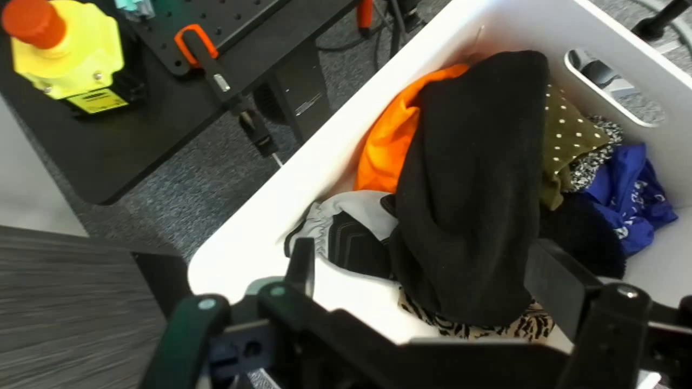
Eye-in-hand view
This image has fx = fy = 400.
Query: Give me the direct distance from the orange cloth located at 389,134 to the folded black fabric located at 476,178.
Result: I get 0.096 meters.
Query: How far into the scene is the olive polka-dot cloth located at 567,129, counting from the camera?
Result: 0.353 meters, roughly.
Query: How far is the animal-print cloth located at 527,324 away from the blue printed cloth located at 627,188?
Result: 0.162 meters
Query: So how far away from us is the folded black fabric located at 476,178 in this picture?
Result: The depth is 0.348 meters.
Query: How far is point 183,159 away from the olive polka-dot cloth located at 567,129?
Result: Close to 1.104 meters.
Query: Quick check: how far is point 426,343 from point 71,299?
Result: Around 0.702 meters, point to point.
